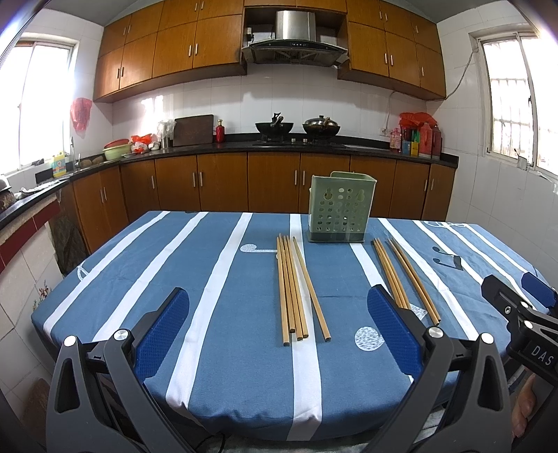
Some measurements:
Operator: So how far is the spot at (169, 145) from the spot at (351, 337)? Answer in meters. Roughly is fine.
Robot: 2.22 m
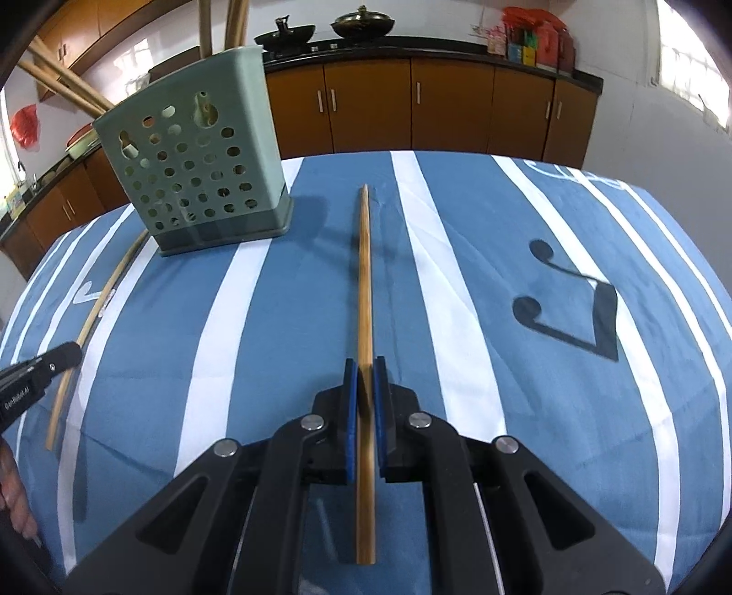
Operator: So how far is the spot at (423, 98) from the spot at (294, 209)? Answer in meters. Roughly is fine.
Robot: 1.20 m
